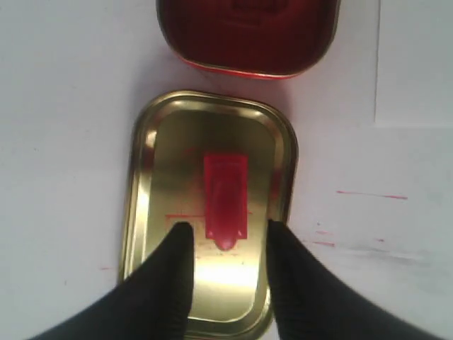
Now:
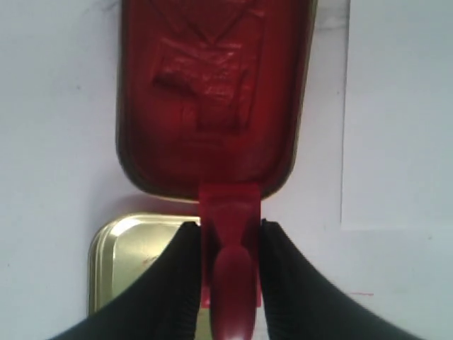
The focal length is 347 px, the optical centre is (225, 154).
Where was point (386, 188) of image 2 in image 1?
[422, 87]
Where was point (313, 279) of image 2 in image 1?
on the gripper
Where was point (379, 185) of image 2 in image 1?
[415, 83]
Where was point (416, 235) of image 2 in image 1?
[451, 138]
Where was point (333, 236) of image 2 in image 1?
[367, 136]
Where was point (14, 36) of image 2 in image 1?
out of view
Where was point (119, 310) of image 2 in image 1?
on the gripper
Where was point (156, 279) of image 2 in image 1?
on the gripper
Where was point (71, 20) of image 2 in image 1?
out of view
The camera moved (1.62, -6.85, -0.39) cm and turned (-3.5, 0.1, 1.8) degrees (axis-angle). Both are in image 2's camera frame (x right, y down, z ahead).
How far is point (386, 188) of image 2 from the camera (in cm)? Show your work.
In image 1: (422, 87)
Lens distortion: small
Without the rotation = (422, 87) rotated by (3.5, -0.1, -1.8) degrees = (421, 59)
Disparity in y = 59 - 188 = -129 px
Pixels from centre = 59 - 154 = -95 px
Depth = (focal length · move down - pixels from centre · move ahead) / disparity = (347 · (-6.85) - (-95) · (-0.39)) / (-129) = (-2376.95 - 37.05) / (-129) = -2414 / (-129) = 18.7 cm
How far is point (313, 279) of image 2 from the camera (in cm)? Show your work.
In image 1: it moves with the camera, so can't triangulate
Depth ≈ 8.1 cm
